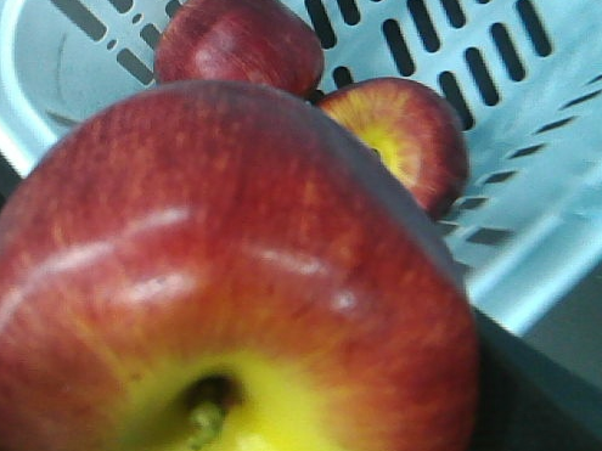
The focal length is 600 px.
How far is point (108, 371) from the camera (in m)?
0.073
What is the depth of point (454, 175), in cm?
26.0
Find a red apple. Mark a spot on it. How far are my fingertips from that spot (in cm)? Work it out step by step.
Where the fingertips would meet: pixel (228, 327), depth ≈ 12.0 cm
Red apple: pixel (397, 114), depth ≈ 26.6 cm
Forward = object depth − fingertip depth = 26.6 − 12.0 = 14.6 cm
Right of the fingertips ≈ 7.4 cm
Down from the fingertips ≈ -5.8 cm
Distance = √(forward² + right² + down²) = √(14.6² + 7.4² + (-5.8)²) = 17.4 cm
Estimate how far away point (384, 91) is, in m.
0.271
